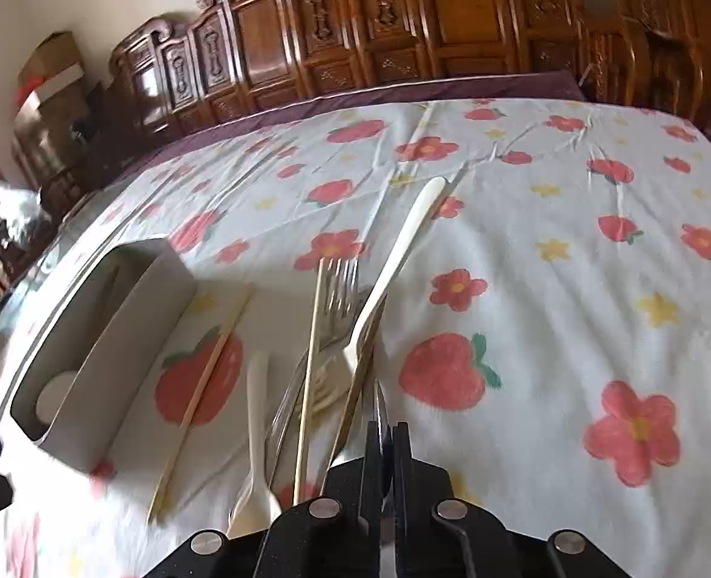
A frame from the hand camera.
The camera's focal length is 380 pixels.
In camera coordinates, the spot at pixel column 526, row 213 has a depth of 10.6 inches.
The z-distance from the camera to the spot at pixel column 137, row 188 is 27.4 inches.
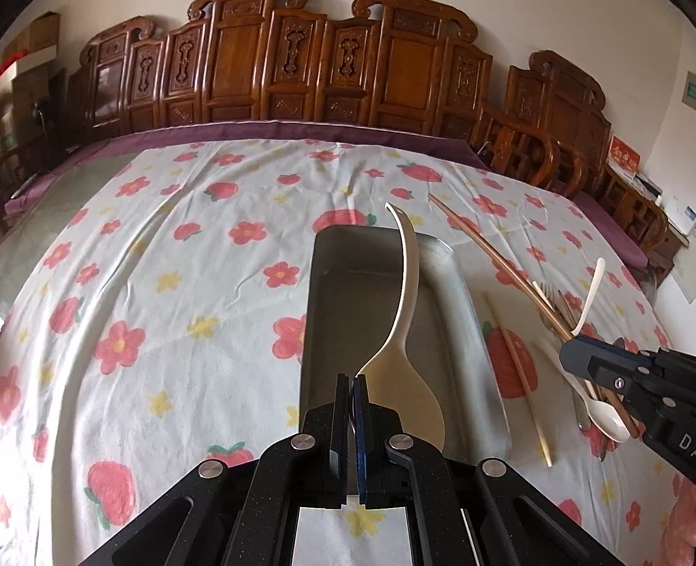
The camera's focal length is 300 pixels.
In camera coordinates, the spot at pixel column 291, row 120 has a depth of 41.0 inches.
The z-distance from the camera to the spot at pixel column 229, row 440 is 6.6 inches.
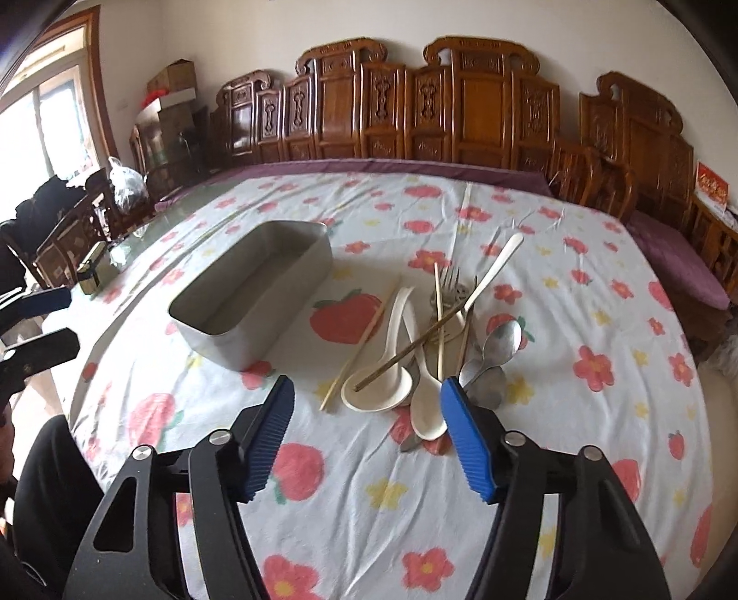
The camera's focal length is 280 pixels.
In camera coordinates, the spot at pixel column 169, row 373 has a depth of 10.4 inches.
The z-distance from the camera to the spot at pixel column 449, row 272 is 13.6 inches.
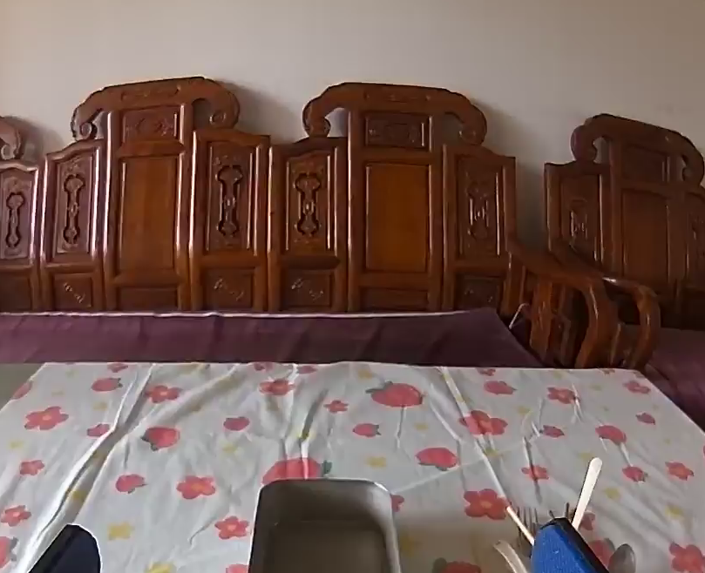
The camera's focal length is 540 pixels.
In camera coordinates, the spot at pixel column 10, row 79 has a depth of 55.3 inches.
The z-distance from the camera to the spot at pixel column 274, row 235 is 58.3 inches.
